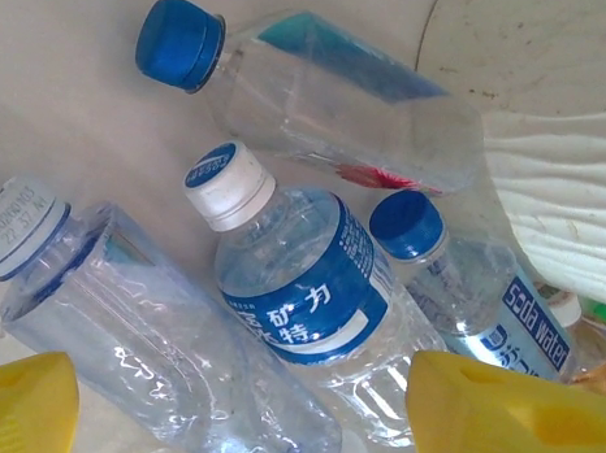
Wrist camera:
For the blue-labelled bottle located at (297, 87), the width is 5cm.
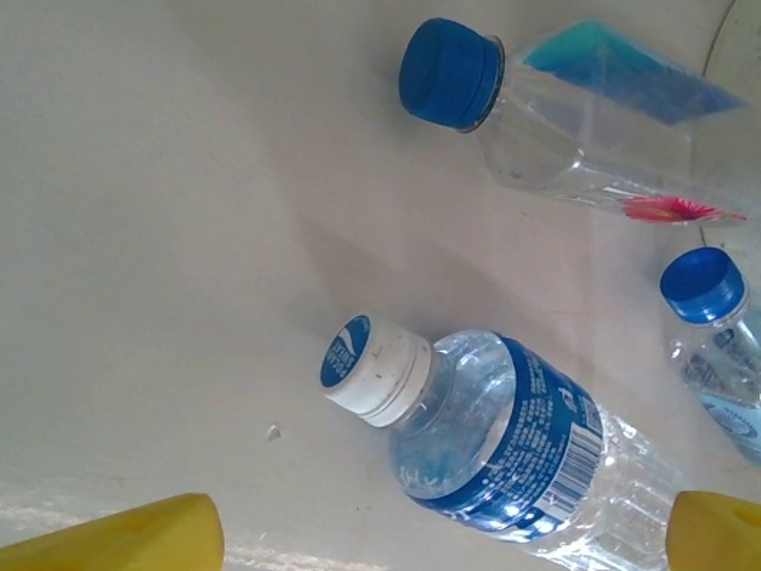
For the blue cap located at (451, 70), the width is 3cm.
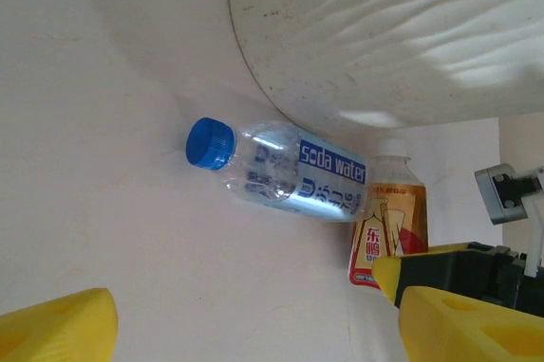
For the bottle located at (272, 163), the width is 7cm.
